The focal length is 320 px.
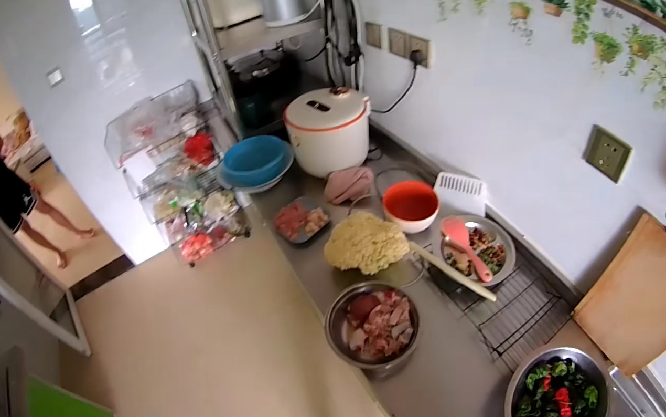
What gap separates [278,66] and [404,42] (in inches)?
27.75

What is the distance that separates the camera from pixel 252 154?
1.052 metres

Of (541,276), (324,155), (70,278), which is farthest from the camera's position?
(70,278)

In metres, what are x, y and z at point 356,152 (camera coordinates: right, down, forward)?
(0.071, -0.168, 0.969)

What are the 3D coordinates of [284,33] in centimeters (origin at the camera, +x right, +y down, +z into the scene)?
(-17.4, -63.5, 104.3)

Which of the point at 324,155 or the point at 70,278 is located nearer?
the point at 324,155

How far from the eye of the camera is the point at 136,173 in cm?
128.7

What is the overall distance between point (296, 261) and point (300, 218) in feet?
0.399

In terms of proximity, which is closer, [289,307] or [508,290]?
[508,290]

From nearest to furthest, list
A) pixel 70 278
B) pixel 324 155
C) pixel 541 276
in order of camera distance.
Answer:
pixel 541 276 → pixel 324 155 → pixel 70 278

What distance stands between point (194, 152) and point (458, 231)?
1.189m

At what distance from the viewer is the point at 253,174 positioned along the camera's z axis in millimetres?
1010

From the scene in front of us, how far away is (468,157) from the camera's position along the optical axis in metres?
0.833

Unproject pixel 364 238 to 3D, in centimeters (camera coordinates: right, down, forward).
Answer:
(7.1, 6.8, 72.3)

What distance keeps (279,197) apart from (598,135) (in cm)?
93.8

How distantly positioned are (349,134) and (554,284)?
703 millimetres

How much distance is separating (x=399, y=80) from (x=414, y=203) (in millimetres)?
382

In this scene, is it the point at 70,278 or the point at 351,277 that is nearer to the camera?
the point at 351,277

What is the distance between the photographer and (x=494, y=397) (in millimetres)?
539

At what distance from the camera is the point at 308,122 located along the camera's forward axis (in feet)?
2.991

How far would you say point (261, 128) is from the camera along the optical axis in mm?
1078

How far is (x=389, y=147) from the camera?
44.40 inches

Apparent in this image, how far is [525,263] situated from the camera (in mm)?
730
